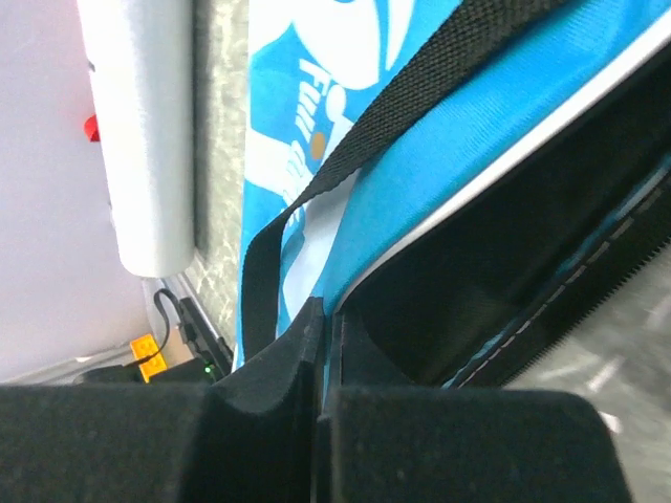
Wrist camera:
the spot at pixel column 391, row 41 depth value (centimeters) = 14.9
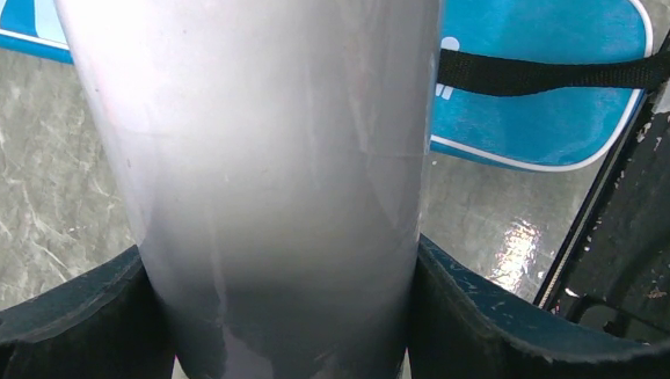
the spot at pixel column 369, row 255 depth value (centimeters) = 8.7
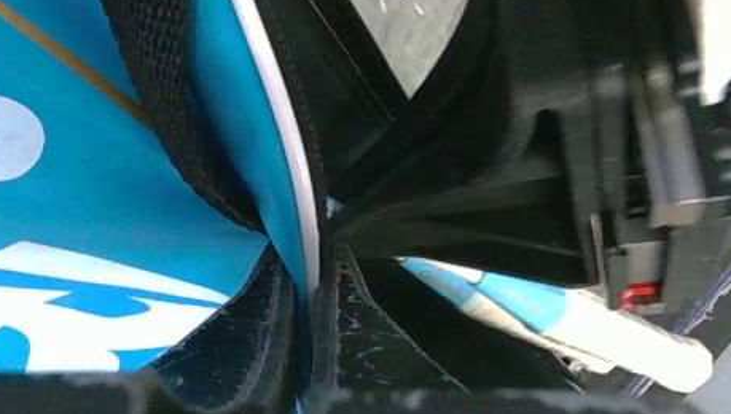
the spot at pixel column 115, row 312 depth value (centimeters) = 26.6
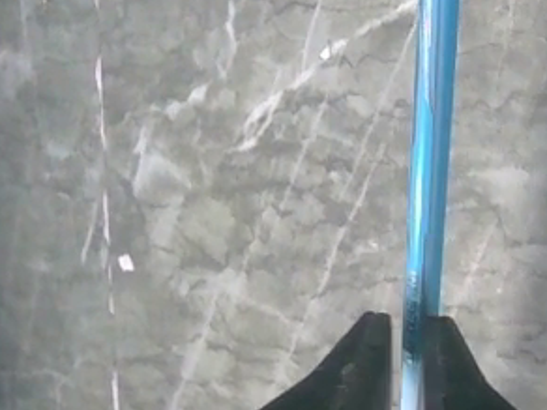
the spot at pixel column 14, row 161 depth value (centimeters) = 29.3
